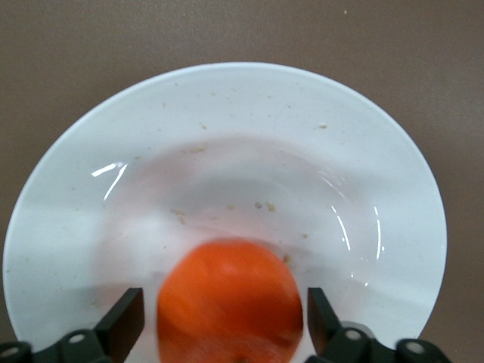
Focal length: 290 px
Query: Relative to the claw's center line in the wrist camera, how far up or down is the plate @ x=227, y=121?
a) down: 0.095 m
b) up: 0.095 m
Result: b
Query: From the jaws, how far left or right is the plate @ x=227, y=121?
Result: Right: 0.002 m.
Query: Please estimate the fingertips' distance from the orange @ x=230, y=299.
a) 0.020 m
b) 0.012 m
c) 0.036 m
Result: c
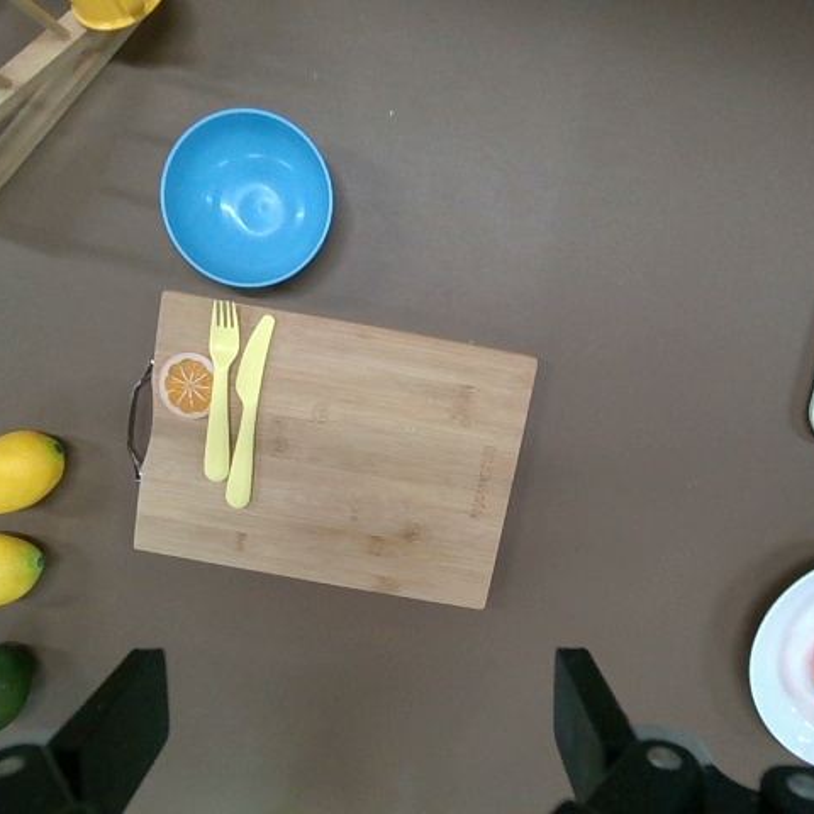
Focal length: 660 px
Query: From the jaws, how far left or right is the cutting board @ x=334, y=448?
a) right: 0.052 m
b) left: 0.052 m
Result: b
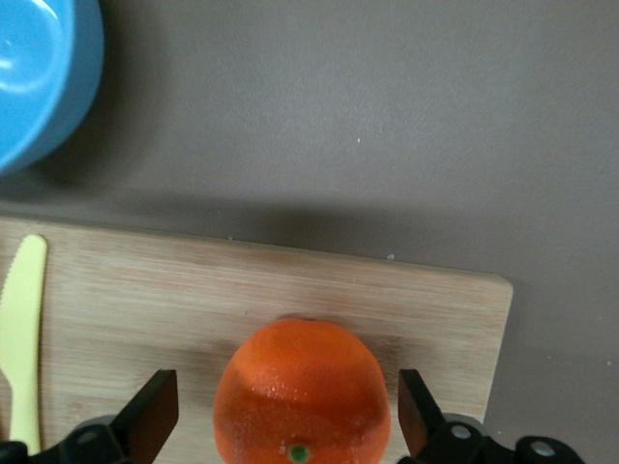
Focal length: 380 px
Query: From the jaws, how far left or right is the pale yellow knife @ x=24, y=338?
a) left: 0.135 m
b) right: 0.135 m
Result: a
